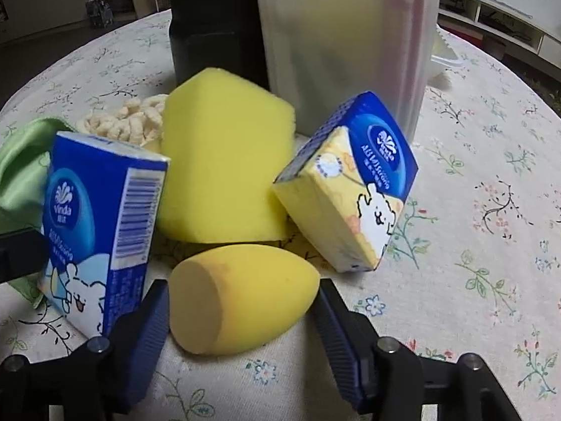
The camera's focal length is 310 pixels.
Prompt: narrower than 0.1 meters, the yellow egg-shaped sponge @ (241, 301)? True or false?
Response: true

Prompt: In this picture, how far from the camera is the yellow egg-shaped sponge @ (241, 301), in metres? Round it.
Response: 0.09

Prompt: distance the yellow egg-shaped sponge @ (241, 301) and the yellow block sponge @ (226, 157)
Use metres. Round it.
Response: 0.05

